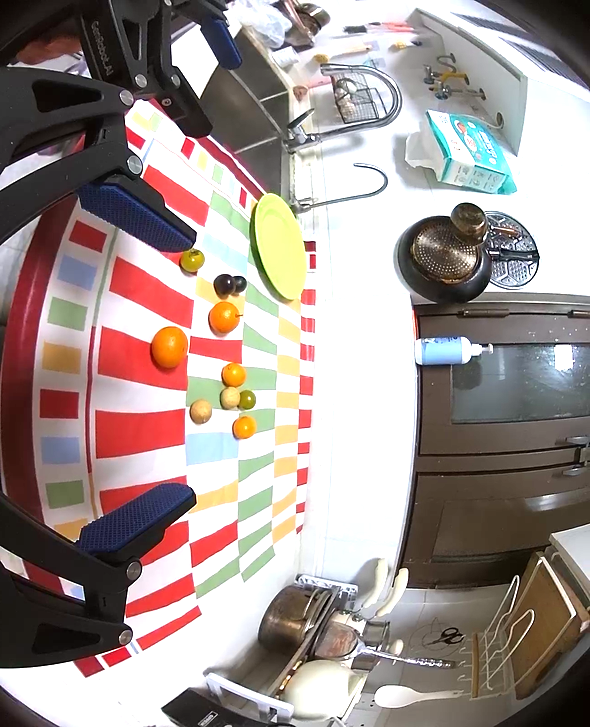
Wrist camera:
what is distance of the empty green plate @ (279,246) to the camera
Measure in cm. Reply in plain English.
Close to 52.8 cm.
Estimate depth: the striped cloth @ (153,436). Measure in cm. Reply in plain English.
Approximately 26.5 cm.
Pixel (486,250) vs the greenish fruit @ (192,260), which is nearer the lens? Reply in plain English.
The greenish fruit @ (192,260).
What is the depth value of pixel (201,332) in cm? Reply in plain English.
Its depth is about 33.7 cm.
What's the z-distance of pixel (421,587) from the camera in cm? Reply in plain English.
Somewhere near 51.6 cm.
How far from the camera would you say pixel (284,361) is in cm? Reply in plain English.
Around 55.1 cm.
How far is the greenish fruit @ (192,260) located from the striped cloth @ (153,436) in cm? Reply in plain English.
Looks like 19.9 cm.
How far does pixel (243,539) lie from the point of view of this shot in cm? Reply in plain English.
It's roughly 40.1 cm from the lens.
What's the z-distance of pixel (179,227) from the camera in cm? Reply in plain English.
The depth is 9.0 cm.
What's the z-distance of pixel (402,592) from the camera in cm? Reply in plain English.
Pixel (402,592) sits about 42.2 cm away.
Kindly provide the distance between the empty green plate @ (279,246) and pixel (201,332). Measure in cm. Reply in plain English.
Close to 29.3 cm.
